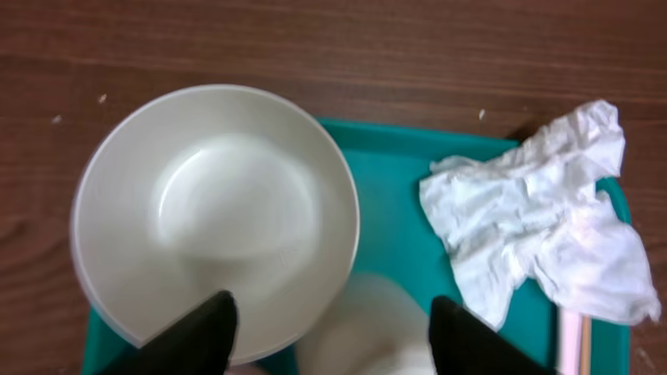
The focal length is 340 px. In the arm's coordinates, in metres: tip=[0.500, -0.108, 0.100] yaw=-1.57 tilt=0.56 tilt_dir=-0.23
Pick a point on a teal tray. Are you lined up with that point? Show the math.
Teal tray: pixel (390, 152)
Where the gripper would land: (311, 269)
Gap right in the picture: about 0.048 m
Gap up in the picture: about 0.065 m
Picture right, in the arm's axes = (cos(yaw), sin(yaw)) = (cos(-1.57), sin(-1.57)) = (0.001, -1.000)
Picture up, in the arm's axes = (-sin(yaw), cos(yaw)) = (1.000, 0.001)
Move = gap right * picture right + gap up * picture up = 0.048 * (0.001, -1.000) + 0.065 * (1.000, 0.001) = (0.065, -0.048) m
Target = tip + move = (0.500, -0.108) + (0.065, -0.048) = (0.565, -0.156) m
Length of the move = sqrt(0.065^2 + (-0.048)^2) = 0.081 m
Lined up (within 0.02 m)? 0.081 >= 0.02, so no
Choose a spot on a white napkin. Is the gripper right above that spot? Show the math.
White napkin: pixel (524, 223)
Where the gripper would land: (311, 269)
Gap right in the picture: about 0.119 m
Gap up in the picture: about 0.024 m
Picture right, in the arm's axes = (cos(yaw), sin(yaw)) = (cos(-1.57), sin(-1.57)) = (0.001, -1.000)
Picture up, in the arm's axes = (-sin(yaw), cos(yaw)) = (1.000, 0.001)
Move = gap right * picture right + gap up * picture up = 0.119 * (0.001, -1.000) + 0.024 * (1.000, 0.001) = (0.024, -0.119) m
Target = tip + move = (0.500, -0.108) + (0.024, -0.119) = (0.524, -0.227) m
Length of the move = sqrt(0.024^2 + (-0.119)^2) = 0.121 m
Lined up (within 0.02 m)? 0.121 >= 0.02, so no
